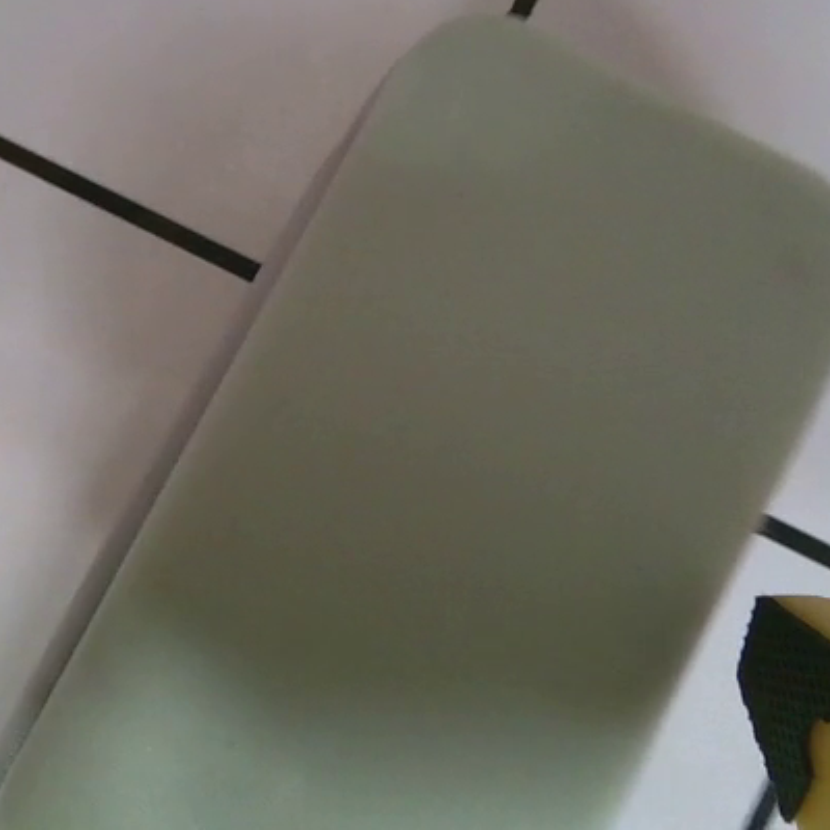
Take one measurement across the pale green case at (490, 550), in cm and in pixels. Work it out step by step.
Actual size ≈ 6.8 cm
Edges: (209, 398), (689, 658)
Apparent size = √((689 − 209)² + (658 − 398)²) = 546 px
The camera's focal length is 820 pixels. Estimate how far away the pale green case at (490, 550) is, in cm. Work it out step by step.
Distance from the camera = focal length × actual size / apparent size = 820 × 6.8 / 546 = 10.2 cm
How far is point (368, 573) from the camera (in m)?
0.099
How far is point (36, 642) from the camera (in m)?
0.145
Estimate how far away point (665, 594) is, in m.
0.102
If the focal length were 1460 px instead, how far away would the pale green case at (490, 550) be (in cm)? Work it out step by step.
Distance from the camera = focal length × actual size / apparent size = 1460 × 6.8 / 546 = 18.2 cm
